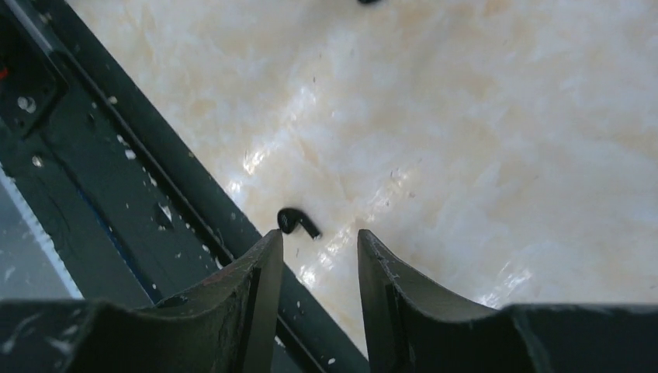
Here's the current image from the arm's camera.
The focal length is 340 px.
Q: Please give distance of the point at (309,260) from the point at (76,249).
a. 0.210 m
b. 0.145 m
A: a. 0.210 m
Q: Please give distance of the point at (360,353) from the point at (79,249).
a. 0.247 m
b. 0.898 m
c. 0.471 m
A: a. 0.247 m
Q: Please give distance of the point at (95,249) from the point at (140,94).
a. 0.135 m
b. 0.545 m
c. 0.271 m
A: a. 0.135 m
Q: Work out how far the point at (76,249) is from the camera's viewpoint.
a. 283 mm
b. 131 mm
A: a. 283 mm
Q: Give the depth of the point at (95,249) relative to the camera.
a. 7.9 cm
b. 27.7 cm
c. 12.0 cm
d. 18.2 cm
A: b. 27.7 cm
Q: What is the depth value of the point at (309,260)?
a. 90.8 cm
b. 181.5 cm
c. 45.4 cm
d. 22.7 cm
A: d. 22.7 cm
